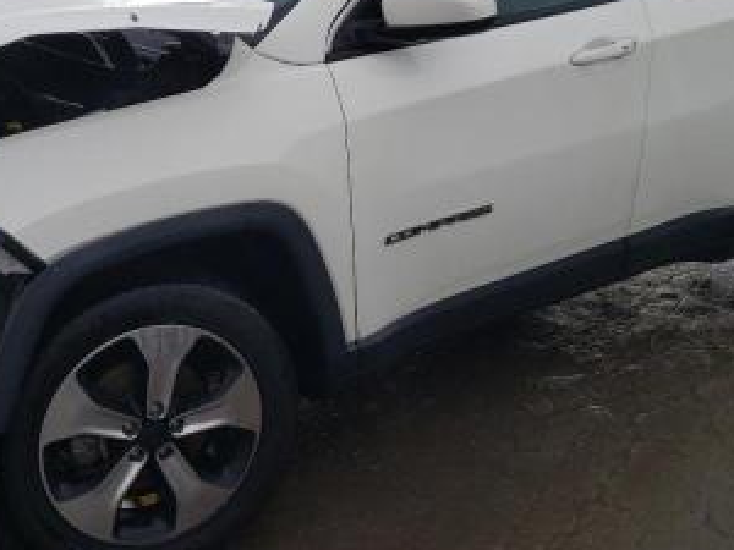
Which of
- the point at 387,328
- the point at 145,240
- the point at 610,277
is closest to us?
the point at 145,240

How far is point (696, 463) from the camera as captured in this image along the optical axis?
3864 mm

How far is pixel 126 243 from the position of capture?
9.08 ft

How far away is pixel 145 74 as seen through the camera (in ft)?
9.67

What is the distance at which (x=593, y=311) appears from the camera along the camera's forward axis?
16.4 ft

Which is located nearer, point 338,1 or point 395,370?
point 338,1

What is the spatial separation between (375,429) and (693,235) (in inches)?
50.9

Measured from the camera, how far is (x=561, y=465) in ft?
12.5

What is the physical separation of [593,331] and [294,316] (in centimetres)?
190

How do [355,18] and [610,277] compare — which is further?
[610,277]

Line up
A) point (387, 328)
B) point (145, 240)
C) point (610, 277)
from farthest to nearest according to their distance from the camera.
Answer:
point (610, 277) > point (387, 328) > point (145, 240)

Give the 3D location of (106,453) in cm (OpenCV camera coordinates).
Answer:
(-66, 45, 300)

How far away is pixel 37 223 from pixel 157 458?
72 centimetres

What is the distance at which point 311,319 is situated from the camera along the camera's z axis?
3.20m

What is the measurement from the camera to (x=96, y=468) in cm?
301

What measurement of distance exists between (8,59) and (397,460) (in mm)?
1737

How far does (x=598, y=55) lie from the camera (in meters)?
3.66

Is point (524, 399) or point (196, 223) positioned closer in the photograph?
point (196, 223)

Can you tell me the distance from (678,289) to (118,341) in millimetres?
3086

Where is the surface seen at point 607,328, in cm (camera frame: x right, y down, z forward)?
(95, 21, 483)

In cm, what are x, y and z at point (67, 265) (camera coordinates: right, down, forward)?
(-68, -2, 269)

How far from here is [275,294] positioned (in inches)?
127

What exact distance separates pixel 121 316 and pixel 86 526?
552 mm
